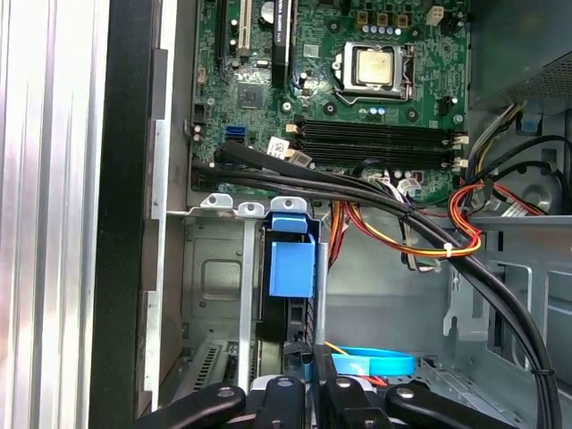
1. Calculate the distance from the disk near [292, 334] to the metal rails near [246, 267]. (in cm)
~4.0 cm
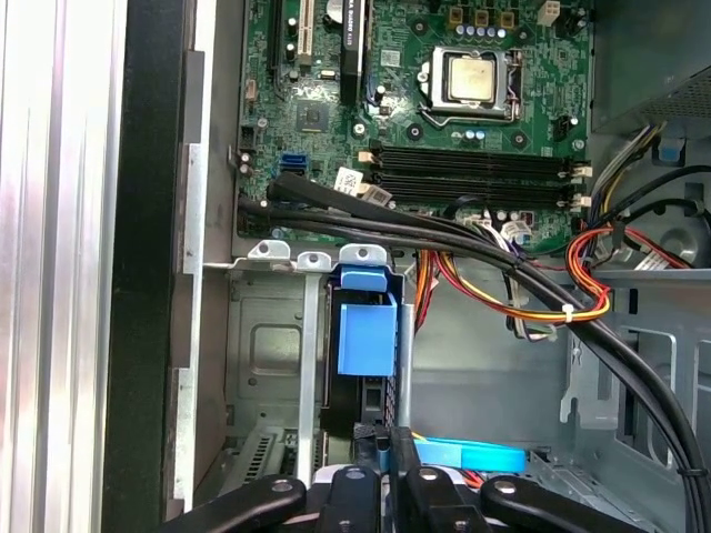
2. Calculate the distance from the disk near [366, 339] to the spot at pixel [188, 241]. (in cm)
~7.1 cm
